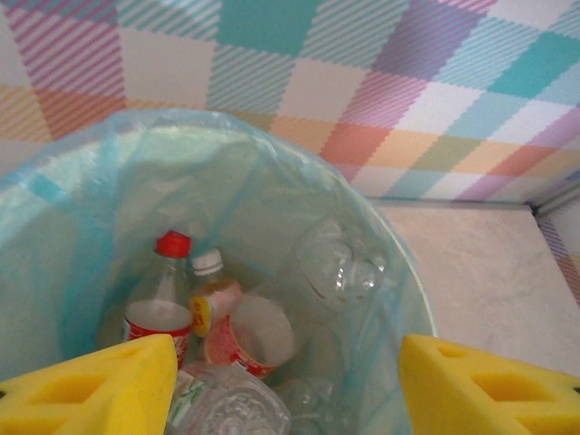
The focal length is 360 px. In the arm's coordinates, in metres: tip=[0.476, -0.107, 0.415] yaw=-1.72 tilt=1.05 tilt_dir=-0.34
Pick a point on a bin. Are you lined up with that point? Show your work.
Bin: pixel (85, 207)
Spot straight below the gripper: (180, 420)
Offset right in the picture ≈ -0.093 m
Offset up in the picture ≈ 0.104 m
Picture right, in the arm's axes = (cos(yaw), sin(yaw)) = (cos(-1.72), sin(-1.72)) = (-0.149, -0.989)
Picture up, in the arm's axes = (-sin(yaw), cos(yaw)) = (0.989, -0.149)
Move = offset right * picture right + offset up * picture up = -0.093 * (-0.149, -0.989) + 0.104 * (0.989, -0.149) = (0.117, 0.076) m
Goal = tip + move = (0.476, -0.107) + (0.117, 0.076) = (0.593, -0.031) m
Length of the move = sqrt(0.117^2 + 0.076^2) = 0.140 m
Lined up (within 0.02 m)? 0.140 >= 0.02, so no
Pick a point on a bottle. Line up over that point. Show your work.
Bottle: pixel (156, 310)
Spot straight below the gripper: (180, 420)
Offset right in the picture ≈ -0.043 m
Offset up in the picture ≈ 0.076 m
Picture right, in the arm's axes = (cos(yaw), sin(yaw)) = (cos(-1.72), sin(-1.72)) = (-0.149, -0.989)
Picture up, in the arm's axes = (-sin(yaw), cos(yaw)) = (0.989, -0.149)
Move = offset right * picture right + offset up * picture up = -0.043 * (-0.149, -0.989) + 0.076 * (0.989, -0.149) = (0.082, 0.031) m
Goal = tip + move = (0.476, -0.107) + (0.082, 0.031) = (0.558, -0.076) m
Length of the move = sqrt(0.082^2 + 0.031^2) = 0.088 m
Lined up to begin with (within 0.02 m)? 0.088 >= 0.02, so no
